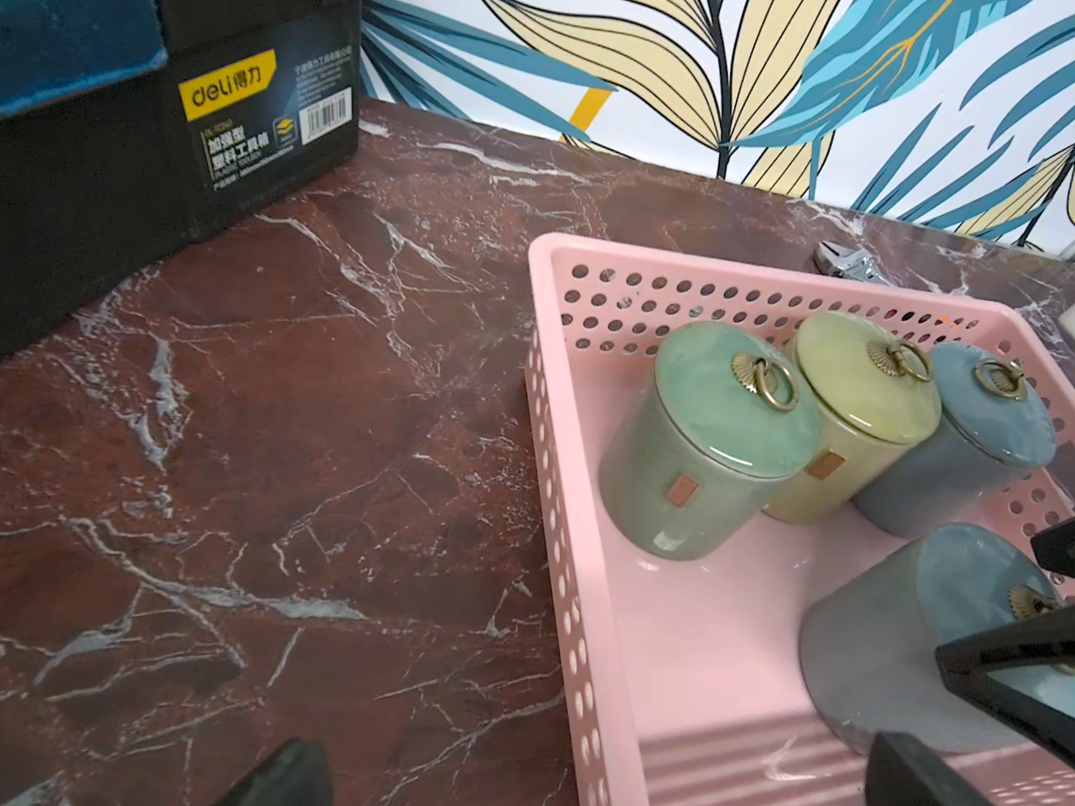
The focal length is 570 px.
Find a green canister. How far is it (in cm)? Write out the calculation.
Position in the image: (719, 433)
Edges: (635, 409), (780, 486)
Apparent size = sqrt((780 - 635)^2 + (486 - 409)^2) = 164 px
Actual size ≈ 6.8 cm
Distance from the camera = focal length * actual size / apparent size = 570 * 6.8 / 164 = 23.6 cm
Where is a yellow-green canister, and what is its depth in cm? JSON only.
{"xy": [865, 373], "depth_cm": 27.2}
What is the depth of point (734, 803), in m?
0.24
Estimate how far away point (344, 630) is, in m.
0.23
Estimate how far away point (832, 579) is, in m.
0.32
